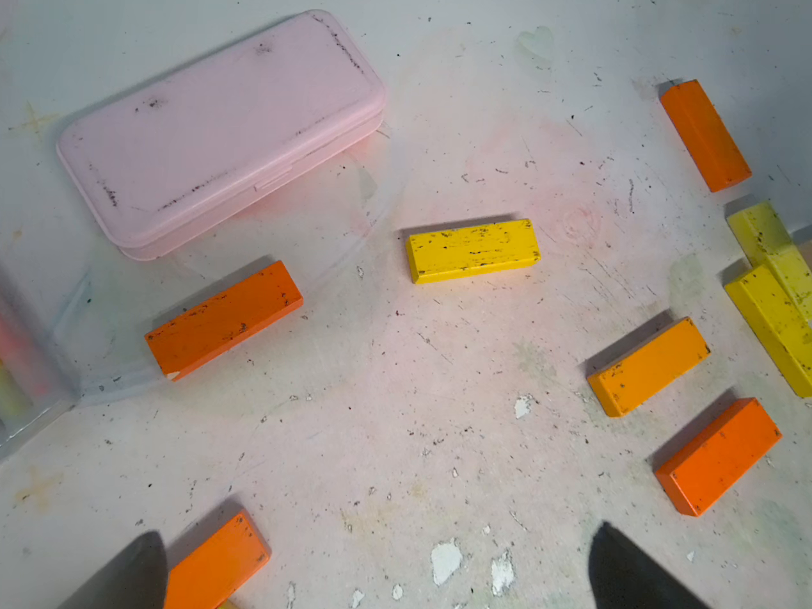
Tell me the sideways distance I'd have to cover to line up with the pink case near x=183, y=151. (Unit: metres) 0.118 m to the left, approximately.
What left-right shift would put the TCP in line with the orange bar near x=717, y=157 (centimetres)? Approximately 26.9 cm to the right.
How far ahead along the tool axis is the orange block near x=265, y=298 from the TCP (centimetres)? I'd say 16.9 cm.
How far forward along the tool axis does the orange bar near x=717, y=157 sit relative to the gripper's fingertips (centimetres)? The orange bar near x=717, y=157: 28.5 cm.
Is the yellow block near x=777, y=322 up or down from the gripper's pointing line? To aim directly at the yellow block near x=777, y=322, the end effector must shift, in its own frame, down.
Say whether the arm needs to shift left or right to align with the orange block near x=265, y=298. Pretty sure it's left.
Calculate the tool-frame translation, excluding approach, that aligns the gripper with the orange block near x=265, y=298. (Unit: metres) Go 0.069 m to the left and 0.035 m down.
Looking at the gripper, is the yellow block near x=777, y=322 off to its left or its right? Easy: right.
